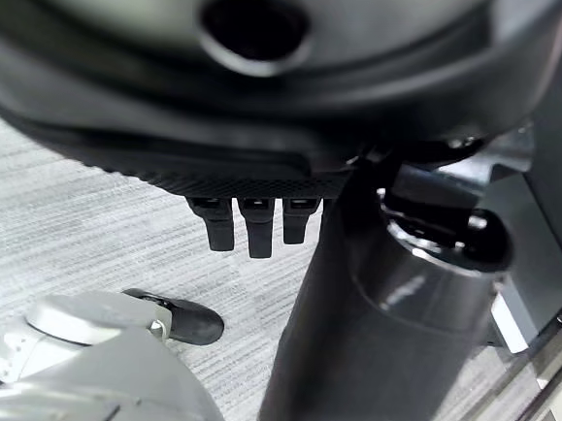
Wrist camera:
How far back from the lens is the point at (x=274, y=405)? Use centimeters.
9.4 centimeters.
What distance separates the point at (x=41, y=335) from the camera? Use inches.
8.7 inches.
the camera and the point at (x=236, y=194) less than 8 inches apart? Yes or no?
Yes.
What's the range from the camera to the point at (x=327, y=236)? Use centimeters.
7.6 centimeters.
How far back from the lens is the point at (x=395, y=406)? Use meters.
0.069 meters.
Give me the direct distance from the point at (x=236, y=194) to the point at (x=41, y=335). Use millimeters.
227 millimeters.
